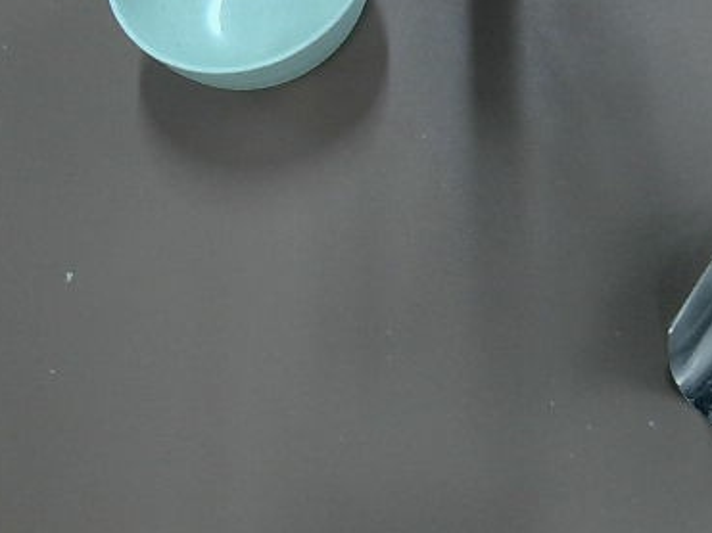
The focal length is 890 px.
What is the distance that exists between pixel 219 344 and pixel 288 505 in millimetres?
85

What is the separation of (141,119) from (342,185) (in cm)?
11.9

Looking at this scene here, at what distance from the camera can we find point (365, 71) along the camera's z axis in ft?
1.519

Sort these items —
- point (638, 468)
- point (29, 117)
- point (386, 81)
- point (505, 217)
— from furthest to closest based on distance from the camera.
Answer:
point (29, 117) → point (386, 81) → point (505, 217) → point (638, 468)

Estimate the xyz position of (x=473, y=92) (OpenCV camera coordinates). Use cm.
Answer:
(5.9, -8.8, 44.8)

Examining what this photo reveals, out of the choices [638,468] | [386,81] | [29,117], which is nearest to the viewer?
[638,468]

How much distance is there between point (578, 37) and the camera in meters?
0.445

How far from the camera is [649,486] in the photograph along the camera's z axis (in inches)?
14.97

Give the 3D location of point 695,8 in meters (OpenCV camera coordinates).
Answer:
(0.168, -0.128, 0.437)

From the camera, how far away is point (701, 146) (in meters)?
0.417

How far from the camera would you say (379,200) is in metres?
0.442

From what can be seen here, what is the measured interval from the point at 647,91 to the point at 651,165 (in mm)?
39

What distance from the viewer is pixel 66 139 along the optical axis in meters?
0.487

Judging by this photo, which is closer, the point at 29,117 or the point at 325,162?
the point at 325,162

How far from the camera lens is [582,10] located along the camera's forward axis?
449 mm

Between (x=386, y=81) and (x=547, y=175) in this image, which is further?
(x=386, y=81)

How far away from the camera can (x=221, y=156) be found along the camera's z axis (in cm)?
46.6

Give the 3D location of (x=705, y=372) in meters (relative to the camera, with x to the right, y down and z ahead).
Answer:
(0.150, 0.046, 0.376)

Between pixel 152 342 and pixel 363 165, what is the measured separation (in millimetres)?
137

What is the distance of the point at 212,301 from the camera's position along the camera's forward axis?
44.4 centimetres

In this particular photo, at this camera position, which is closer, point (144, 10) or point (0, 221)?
point (144, 10)

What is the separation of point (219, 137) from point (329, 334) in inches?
4.86

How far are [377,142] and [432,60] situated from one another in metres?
0.052
